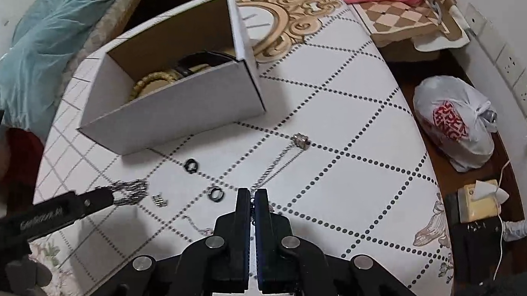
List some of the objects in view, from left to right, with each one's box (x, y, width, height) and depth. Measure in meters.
1. silver chain necklace: [107, 179, 41, 27], 0.221 m
2. gold beaded bracelet: [128, 71, 52, 31], 0.277 m
3. black ring: [183, 158, 16, 16], 0.215 m
4. silver chain necklace: [250, 133, 61, 67], 0.187 m

